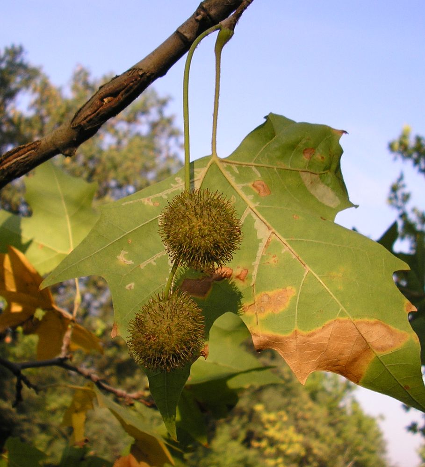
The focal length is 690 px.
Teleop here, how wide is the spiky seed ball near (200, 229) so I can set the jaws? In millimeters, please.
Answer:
approximately 29 mm
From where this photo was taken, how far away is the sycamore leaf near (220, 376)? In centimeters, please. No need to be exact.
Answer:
approximately 31 cm
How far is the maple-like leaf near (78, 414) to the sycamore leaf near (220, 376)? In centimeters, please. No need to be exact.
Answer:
approximately 8 cm
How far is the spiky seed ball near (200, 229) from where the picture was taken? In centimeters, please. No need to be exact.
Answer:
approximately 23 cm
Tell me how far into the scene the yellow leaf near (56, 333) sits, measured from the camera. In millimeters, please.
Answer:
approximately 348 mm
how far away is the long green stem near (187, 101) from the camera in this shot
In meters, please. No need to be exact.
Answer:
approximately 0.24 m
